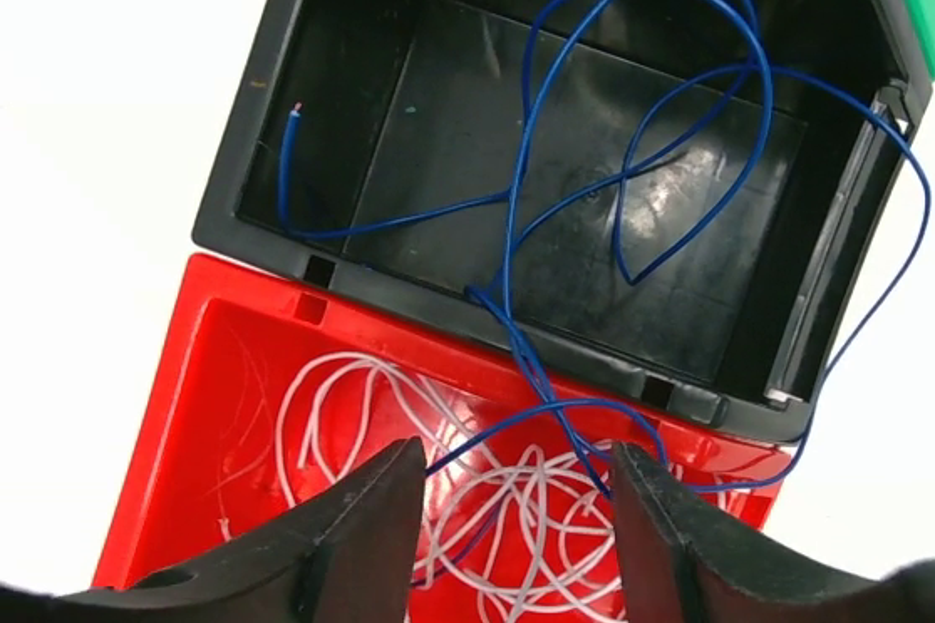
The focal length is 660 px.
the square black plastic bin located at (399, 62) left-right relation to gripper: left
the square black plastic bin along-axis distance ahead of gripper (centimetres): 15
